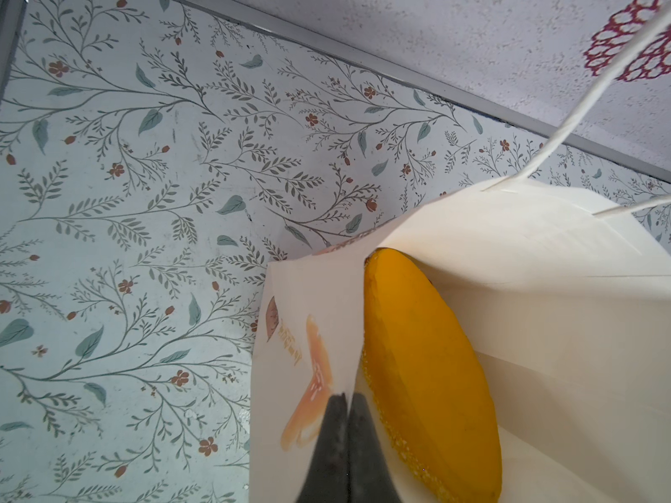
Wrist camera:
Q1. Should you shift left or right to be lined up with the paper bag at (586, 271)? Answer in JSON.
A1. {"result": "right"}

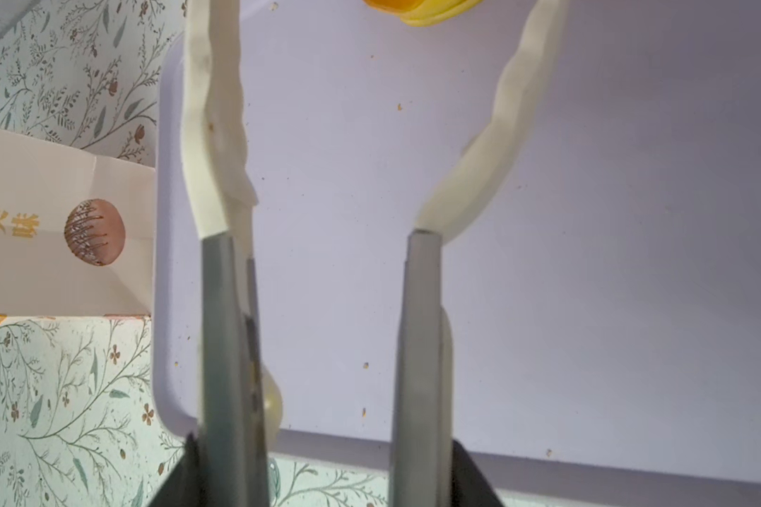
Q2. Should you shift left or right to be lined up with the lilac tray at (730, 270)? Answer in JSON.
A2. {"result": "right"}

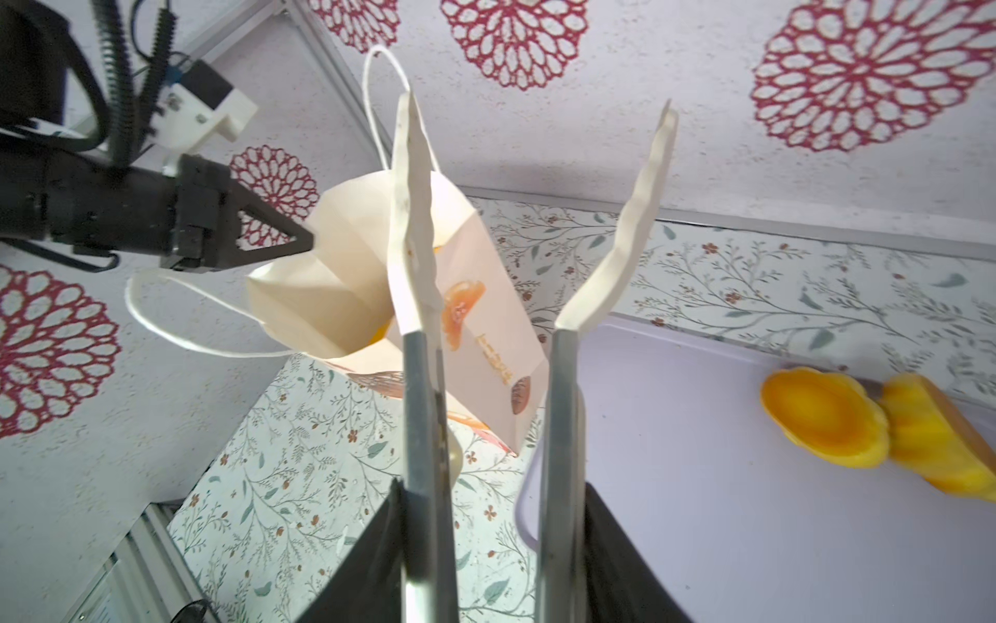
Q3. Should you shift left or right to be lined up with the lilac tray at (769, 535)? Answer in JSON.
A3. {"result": "right"}

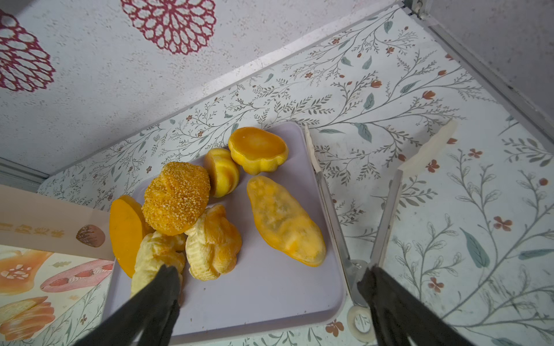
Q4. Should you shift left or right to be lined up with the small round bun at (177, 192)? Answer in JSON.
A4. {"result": "left"}

